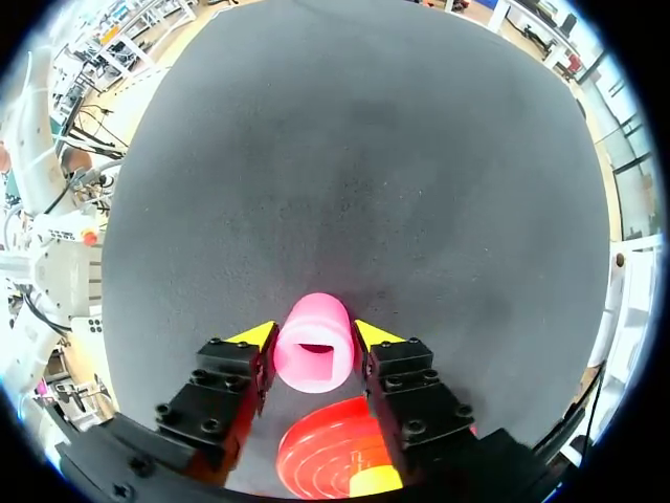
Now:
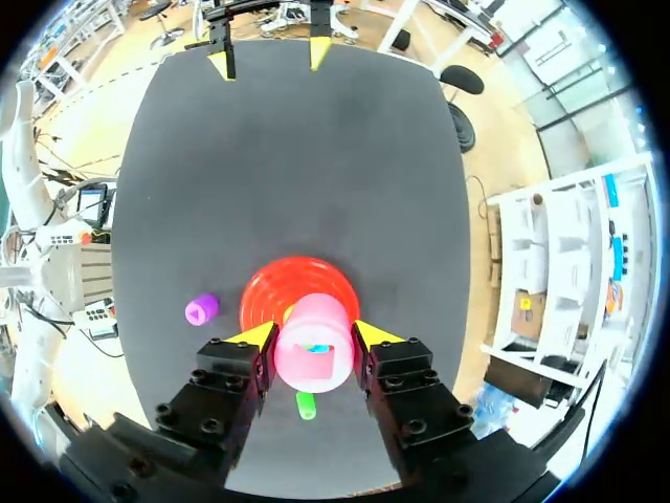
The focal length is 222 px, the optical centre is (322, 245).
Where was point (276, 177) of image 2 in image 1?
[409, 215]
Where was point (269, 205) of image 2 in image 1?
[383, 283]
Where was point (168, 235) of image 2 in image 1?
[164, 285]
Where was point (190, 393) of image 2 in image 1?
on the gripper
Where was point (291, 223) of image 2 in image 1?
[422, 331]
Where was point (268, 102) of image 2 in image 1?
[386, 59]
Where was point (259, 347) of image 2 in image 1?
on the gripper
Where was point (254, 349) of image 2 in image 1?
on the gripper
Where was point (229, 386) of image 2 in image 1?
on the gripper
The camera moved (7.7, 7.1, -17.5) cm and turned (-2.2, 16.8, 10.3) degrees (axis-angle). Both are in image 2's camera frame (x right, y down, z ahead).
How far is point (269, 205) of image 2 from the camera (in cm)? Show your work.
Same point in image 1: (383, 283)
Lens distortion: small
Corrected for the turn = (383, 283) rotated by (2.2, -16.8, -10.3) degrees = (321, 268)
Parallax in y = 268 − 205 = 63 px
Pixels from centre = 268 − 245 = 23 px
Depth = (focal length × move down − pixels from centre × move ahead) ÷ parallax = (222 × 7.1 − 23 × (-17.5)) ÷ 63 = (1576.2 − (-402.5)) ÷ 63 = 1978.7 ÷ 63 = 31.4 cm
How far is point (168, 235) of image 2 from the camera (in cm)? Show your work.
Same point in image 1: (164, 285)
Lens distortion: too large to triangulate
Depth ≈ 28.2 cm
